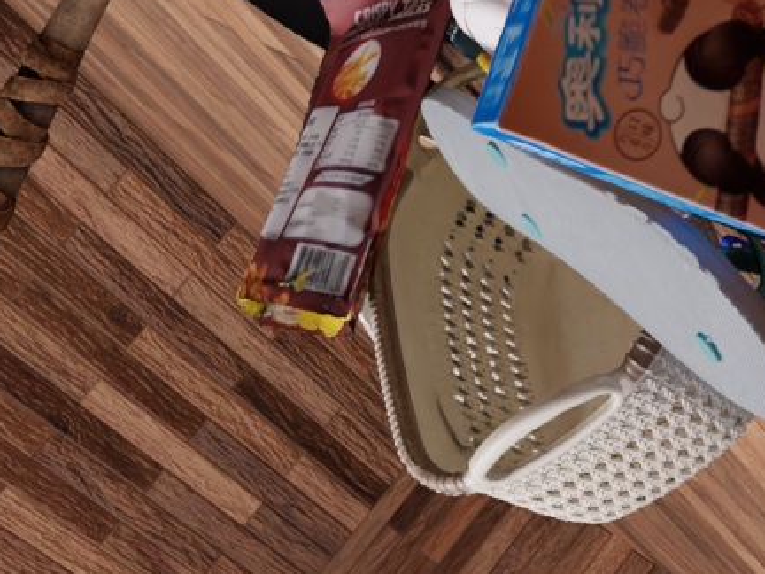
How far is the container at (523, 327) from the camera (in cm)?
86.9
